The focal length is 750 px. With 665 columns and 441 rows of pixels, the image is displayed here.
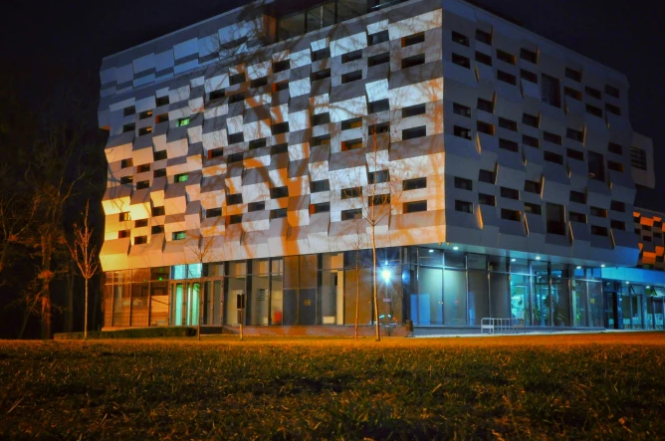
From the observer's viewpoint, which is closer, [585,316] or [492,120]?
[492,120]

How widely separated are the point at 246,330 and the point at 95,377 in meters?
38.5

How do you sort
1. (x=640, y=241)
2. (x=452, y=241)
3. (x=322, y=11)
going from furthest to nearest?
(x=640, y=241), (x=322, y=11), (x=452, y=241)

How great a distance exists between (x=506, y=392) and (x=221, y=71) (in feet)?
154

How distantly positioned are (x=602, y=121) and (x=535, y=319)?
14489 millimetres

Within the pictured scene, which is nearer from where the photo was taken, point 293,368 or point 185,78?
point 293,368

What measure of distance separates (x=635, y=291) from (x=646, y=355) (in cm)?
5091

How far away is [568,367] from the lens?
1075 centimetres

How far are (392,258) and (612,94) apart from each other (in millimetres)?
22637

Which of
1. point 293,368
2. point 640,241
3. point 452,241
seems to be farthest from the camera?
point 640,241

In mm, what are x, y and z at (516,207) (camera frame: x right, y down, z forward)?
(10855, -765, 44039)

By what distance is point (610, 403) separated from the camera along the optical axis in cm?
673

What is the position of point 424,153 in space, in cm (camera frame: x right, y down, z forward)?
(497, -360, 4026)

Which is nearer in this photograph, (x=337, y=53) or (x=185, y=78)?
(x=337, y=53)

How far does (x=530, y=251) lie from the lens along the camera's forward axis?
147 feet

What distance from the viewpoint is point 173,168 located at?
54.5m

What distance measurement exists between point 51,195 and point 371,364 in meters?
45.8

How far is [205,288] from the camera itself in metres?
52.6

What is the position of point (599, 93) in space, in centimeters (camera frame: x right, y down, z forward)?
(1849, -881, 5126)

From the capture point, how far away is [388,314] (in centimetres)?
4138

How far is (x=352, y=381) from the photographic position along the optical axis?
9.20 metres

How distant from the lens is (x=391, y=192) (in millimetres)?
40846

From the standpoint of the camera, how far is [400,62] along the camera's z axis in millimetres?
42130
